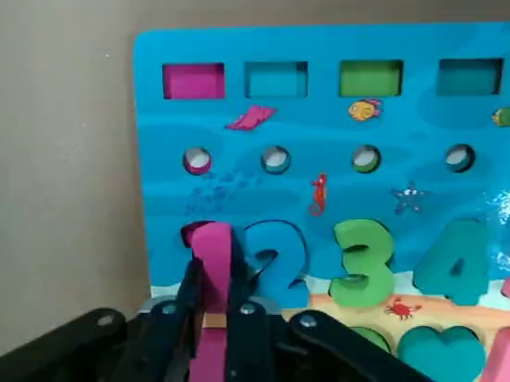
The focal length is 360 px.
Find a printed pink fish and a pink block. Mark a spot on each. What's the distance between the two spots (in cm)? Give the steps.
Printed pink fish: at (256, 114), depth ≈ 14.3 cm
Pink block: at (196, 81), depth ≈ 14.3 cm
Difference in the image plane ≈ 2.7 cm
Depth difference = 14.3 - 14.3 = 0.0 cm
Total distance = √(difference in the image plane² + depth difference²) = √(2.7² + 0.0²) = 2.7 cm
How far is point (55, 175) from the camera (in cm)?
16.0
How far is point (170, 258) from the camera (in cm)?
15.8
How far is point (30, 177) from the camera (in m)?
0.161
